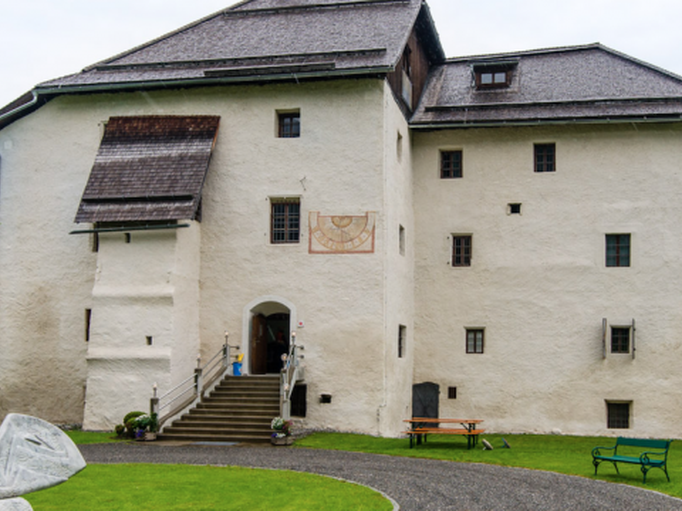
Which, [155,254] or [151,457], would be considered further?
[155,254]

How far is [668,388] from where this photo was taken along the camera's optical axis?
2656cm

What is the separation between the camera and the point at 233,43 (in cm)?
2802

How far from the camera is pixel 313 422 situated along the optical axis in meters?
24.4

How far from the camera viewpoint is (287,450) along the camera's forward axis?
20.3 meters

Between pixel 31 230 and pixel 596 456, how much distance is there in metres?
18.8

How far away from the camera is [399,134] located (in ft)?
89.0

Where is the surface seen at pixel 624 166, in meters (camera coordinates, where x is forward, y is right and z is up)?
(27.66, 9.35, 2.93)

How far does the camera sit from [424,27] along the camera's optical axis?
30912mm

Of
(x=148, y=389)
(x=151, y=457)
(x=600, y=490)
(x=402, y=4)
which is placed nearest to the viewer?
(x=600, y=490)

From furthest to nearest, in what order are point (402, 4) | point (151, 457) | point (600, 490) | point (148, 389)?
point (402, 4) → point (148, 389) → point (151, 457) → point (600, 490)

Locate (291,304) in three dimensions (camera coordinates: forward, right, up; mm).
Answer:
(25131, -1475, -1474)

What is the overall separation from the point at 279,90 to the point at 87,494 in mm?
15021

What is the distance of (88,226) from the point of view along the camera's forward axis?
26337 mm

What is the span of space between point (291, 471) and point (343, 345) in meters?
8.23

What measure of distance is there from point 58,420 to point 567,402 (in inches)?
638

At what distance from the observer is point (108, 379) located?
24329 mm

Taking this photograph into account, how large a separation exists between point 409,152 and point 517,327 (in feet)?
22.8

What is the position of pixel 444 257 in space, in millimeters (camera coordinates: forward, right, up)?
(28478, 3505, -72)

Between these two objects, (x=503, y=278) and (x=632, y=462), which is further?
(x=503, y=278)

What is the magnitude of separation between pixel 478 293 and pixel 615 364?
16.1ft

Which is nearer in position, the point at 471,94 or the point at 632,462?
the point at 632,462

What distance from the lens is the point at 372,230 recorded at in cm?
2468
